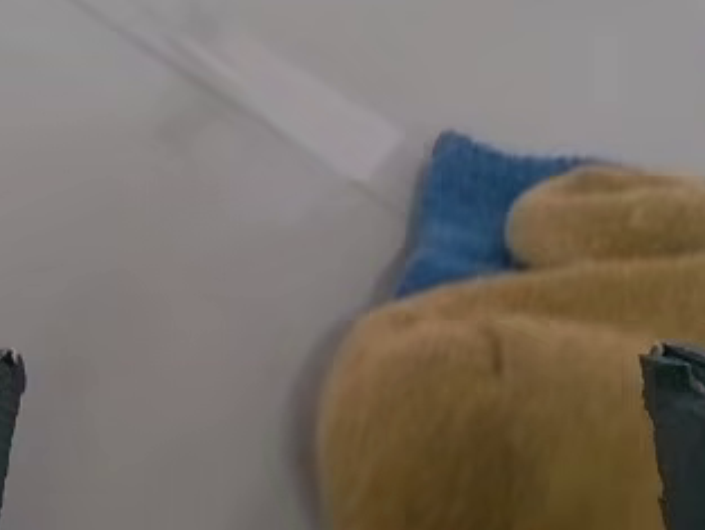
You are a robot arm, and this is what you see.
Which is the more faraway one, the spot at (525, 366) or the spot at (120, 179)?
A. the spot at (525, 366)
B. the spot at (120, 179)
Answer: B
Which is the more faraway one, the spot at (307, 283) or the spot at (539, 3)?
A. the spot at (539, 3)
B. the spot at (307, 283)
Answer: A
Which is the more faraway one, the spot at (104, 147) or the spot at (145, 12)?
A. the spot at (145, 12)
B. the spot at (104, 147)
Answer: A
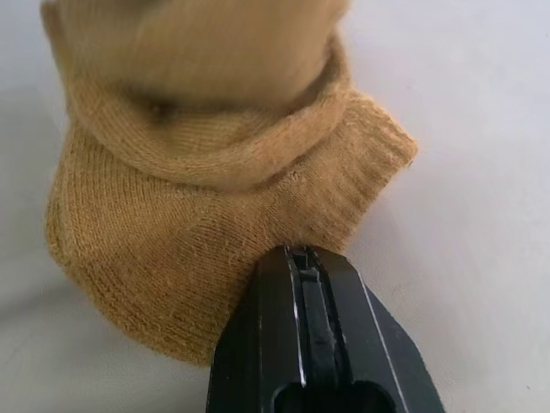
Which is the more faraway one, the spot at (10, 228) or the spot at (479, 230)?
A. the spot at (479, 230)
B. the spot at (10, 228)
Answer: A
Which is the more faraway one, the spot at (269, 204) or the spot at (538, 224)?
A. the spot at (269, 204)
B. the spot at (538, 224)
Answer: B
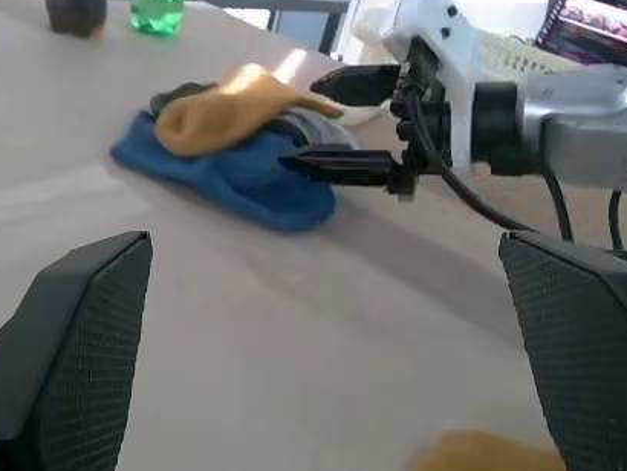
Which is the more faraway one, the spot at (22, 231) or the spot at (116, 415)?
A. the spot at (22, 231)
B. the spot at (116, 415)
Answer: A
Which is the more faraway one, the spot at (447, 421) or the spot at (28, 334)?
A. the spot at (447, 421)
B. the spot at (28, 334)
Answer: A
